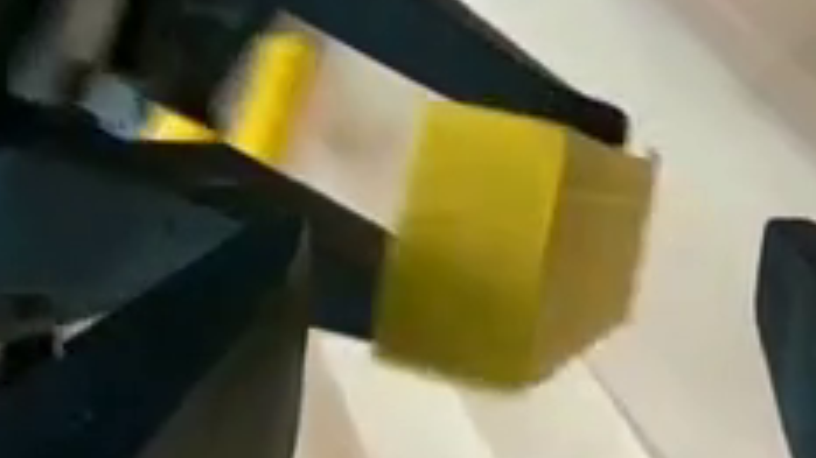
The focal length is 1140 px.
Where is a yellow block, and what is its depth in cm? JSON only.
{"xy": [509, 274], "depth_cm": 12.3}
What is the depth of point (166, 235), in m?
0.15
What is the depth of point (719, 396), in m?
0.31
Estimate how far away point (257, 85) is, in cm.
54.9
